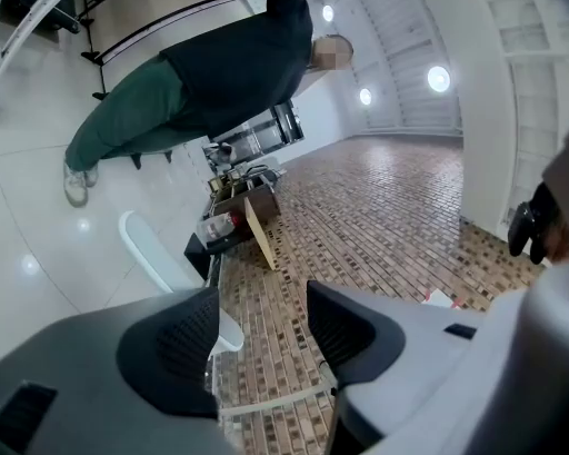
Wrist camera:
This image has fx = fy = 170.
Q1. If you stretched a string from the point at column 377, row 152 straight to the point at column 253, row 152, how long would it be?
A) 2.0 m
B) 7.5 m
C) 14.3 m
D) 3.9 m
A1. D) 3.9 m

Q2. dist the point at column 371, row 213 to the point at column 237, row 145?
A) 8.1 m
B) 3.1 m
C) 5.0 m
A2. C) 5.0 m

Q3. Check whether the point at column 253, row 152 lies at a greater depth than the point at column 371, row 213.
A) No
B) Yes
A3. B) Yes

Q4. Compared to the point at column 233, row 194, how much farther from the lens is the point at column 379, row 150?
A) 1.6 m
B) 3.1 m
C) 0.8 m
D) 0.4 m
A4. C) 0.8 m

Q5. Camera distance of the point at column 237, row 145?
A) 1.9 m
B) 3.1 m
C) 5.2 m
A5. C) 5.2 m

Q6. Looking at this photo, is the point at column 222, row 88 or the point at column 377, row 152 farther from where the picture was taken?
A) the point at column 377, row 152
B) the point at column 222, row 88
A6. A) the point at column 377, row 152

